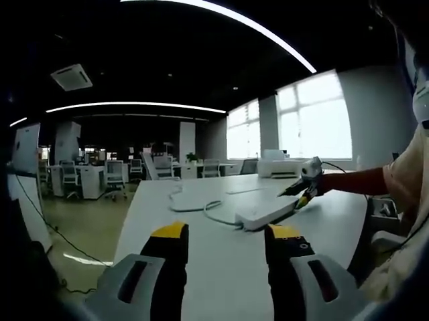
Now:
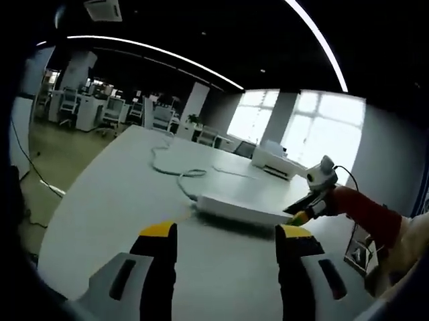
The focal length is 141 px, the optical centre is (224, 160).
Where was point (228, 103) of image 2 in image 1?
[218, 130]
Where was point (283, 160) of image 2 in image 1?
[285, 161]
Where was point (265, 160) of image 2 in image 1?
[269, 168]
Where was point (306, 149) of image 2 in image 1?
[304, 142]
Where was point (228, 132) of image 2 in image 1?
[229, 157]
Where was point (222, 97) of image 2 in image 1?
[210, 127]
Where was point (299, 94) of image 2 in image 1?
[276, 95]
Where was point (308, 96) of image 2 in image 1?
[285, 93]
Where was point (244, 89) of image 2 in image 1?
[226, 111]
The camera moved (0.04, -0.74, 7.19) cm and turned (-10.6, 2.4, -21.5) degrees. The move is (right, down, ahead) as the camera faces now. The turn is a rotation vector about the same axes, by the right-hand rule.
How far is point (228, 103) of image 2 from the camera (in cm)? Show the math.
Same point in image 1: (218, 130)
Lens distortion: small
With the camera's turn undone = (218, 130) rotated by (10.6, -2.4, 21.5) degrees = (229, 101)
Shift in y = 101 - 103 = -2 px, too small to triangulate
Depth by eye ~ 521.5 cm
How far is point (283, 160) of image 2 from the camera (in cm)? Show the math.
Same point in image 1: (285, 161)
Lens distortion: too large to triangulate
Depth by eye ~ 115.5 cm
